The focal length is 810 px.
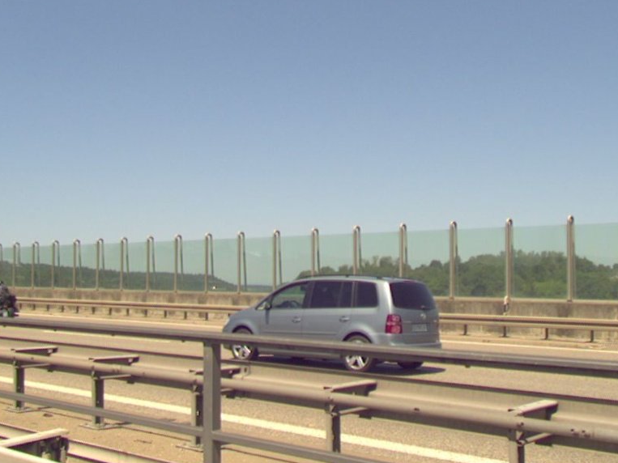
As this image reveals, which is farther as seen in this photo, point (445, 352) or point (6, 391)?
point (445, 352)

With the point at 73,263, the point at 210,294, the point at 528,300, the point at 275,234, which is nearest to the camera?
the point at 528,300

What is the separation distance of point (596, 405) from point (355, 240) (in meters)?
19.1

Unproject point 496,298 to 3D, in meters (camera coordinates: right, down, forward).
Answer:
(2.75, 0.97, 11.98)

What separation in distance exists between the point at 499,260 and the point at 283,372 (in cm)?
1387

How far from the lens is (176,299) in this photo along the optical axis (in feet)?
117

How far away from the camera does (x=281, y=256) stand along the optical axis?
105ft

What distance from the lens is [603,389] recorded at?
1218cm

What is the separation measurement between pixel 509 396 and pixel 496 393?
38 cm

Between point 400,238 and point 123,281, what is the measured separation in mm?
16016

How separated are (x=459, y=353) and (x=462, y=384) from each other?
720 millimetres

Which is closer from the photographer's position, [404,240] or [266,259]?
[404,240]

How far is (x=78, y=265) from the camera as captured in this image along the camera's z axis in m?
41.0

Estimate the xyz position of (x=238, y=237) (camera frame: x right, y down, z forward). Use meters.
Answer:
(-2.92, 0.24, 33.07)

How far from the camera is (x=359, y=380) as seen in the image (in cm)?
1278

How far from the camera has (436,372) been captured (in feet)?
41.0

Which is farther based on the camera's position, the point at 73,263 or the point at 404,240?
the point at 73,263

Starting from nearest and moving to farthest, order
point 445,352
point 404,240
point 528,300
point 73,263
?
1. point 528,300
2. point 445,352
3. point 404,240
4. point 73,263

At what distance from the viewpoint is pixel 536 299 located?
1159cm

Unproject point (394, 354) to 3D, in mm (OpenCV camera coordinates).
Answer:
(1346, 1907, 12855)

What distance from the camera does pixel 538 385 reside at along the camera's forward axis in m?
12.7

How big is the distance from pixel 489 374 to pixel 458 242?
15.0 m

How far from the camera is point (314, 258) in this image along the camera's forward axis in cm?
3068
